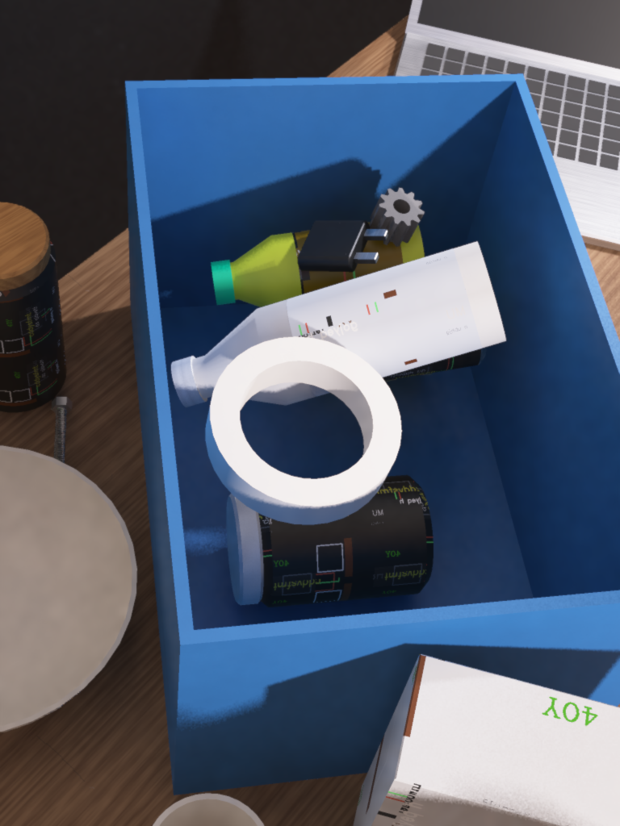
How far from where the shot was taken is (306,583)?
769 millimetres

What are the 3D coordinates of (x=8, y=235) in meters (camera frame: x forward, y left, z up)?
(0.782, 0.191, 0.113)

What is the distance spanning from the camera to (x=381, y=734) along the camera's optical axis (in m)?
0.707

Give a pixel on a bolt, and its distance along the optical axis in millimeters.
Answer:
(61, 413), 877 millimeters

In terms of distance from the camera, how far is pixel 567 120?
110.5 centimetres

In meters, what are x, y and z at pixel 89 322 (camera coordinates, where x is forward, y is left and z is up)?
(0.938, 0.167, 0.069)

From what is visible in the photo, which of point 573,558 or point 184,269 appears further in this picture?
point 184,269

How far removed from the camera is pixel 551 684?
2.231ft

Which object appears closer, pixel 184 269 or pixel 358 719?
pixel 358 719

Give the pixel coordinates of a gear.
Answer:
(396, 215)

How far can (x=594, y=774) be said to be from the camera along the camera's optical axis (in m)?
0.567

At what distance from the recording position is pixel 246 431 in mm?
893

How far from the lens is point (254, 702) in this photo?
63.5 cm

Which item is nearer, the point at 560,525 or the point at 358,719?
the point at 358,719

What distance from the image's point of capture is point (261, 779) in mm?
743

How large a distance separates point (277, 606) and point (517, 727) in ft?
0.797

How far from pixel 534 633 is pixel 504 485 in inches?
10.99

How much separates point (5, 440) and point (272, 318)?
0.241 m

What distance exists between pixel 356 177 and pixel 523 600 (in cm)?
37.7
